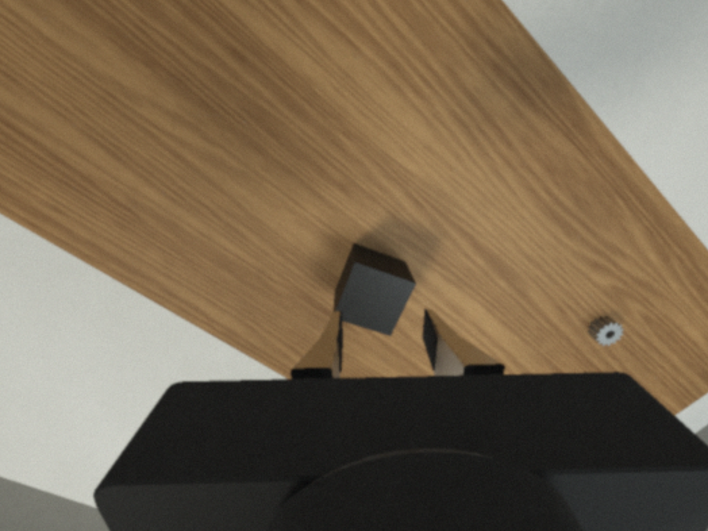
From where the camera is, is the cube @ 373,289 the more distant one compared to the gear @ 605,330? Nope.
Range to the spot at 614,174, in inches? Around 10.1 inches.
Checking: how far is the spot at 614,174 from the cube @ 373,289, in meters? Just about 0.206 meters.
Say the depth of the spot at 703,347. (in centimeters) Roughly 31.6 centimeters.
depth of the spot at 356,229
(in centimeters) Depth: 26.8 centimeters.
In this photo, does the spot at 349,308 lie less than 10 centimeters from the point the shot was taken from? Nope.
